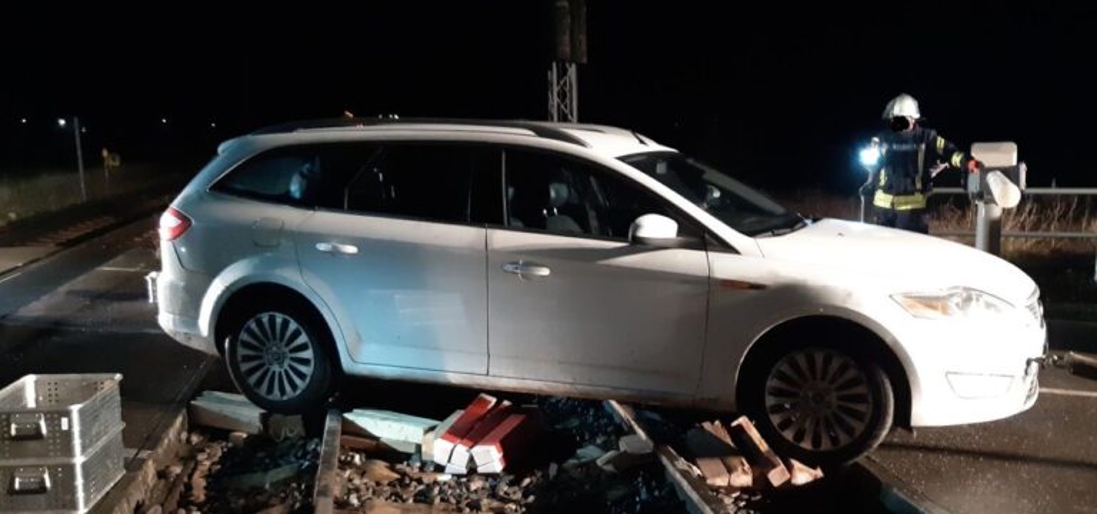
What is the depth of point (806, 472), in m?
4.883
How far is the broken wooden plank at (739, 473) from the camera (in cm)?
484.4
